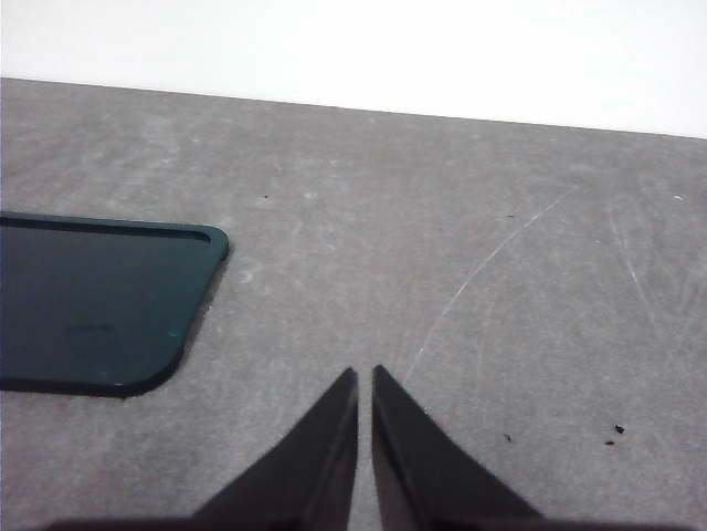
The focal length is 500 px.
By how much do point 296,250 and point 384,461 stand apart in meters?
0.29

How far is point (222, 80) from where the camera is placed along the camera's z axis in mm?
678

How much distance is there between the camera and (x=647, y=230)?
456mm

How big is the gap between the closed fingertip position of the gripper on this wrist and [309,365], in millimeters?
164

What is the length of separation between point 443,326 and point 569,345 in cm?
7.9

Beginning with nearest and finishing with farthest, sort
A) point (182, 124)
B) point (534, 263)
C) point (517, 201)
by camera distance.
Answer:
point (534, 263) < point (517, 201) < point (182, 124)

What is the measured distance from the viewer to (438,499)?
70mm

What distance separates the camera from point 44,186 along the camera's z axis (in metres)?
0.43

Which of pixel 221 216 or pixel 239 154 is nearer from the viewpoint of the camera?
pixel 221 216

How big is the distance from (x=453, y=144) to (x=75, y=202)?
16.03 inches

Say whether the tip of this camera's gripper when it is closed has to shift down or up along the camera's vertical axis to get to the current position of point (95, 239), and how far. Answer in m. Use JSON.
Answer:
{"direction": "up", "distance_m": 0.047}

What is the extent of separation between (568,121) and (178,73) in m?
0.54

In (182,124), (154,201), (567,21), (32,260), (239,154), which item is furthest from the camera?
(567,21)

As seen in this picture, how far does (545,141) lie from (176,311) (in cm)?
52.4

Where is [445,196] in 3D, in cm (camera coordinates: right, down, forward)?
(8.1, -6.6, 48.2)

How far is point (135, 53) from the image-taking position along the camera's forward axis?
26.11 inches

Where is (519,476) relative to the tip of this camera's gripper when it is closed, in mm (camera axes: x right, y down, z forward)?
(73, 70, 112)

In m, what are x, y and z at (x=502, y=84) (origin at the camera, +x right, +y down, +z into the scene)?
(0.187, -0.241, 0.671)

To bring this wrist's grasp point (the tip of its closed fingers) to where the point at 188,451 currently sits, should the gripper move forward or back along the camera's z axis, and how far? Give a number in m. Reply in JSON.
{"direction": "forward", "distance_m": 0.108}

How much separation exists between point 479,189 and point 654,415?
280 mm

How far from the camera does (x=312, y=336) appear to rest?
30.2 cm

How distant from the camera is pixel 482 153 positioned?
587mm

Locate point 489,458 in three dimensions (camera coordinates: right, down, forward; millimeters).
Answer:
(61, 94, 241)

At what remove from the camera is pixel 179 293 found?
12.58 inches

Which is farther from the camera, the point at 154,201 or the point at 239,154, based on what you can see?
the point at 239,154

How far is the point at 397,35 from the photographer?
64.3 cm

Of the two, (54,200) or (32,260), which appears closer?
(32,260)
